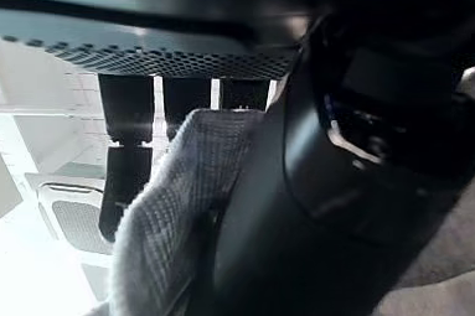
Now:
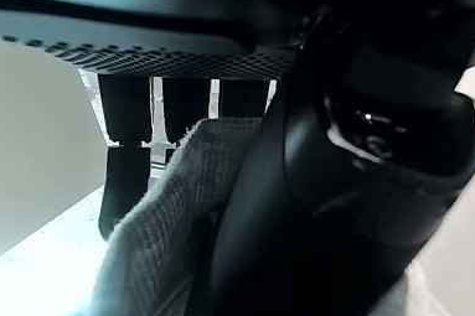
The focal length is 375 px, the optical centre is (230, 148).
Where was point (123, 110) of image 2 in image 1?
on the gripper
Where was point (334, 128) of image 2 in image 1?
on the gripper
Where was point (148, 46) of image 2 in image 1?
on the gripper
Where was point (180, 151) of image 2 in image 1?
moved
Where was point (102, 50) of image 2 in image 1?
on the gripper
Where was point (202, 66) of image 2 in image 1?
on the gripper
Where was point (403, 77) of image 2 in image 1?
on the gripper
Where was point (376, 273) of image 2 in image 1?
on the gripper
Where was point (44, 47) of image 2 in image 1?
on the gripper
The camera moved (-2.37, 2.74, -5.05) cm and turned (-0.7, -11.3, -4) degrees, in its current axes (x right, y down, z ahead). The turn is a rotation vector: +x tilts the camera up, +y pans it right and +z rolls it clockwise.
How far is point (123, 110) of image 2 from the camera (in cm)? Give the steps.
In image 1: it moves with the camera, so can't triangulate
Depth: about 12.9 cm
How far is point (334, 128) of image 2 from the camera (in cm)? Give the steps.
In image 1: it moves with the camera, so can't triangulate
Depth: about 5.3 cm
